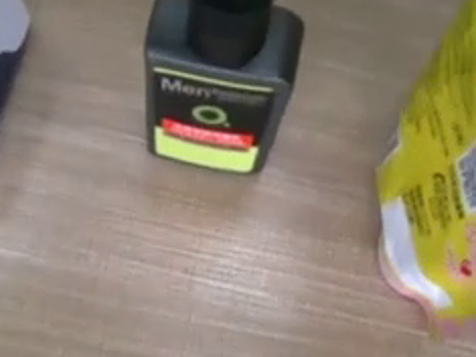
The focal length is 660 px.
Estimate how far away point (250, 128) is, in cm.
30.7
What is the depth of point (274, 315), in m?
0.339
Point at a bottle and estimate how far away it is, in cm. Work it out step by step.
Position in the image: (223, 39)
Edges: (146, 56), (298, 56)
Span in pixels = 298 - 146 = 152 px
Real span: about 6.3 cm
Depth = focal length * real span / span in pixels = 660 * 6.3 / 152 = 27.4 cm
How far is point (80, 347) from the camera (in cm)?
32.7
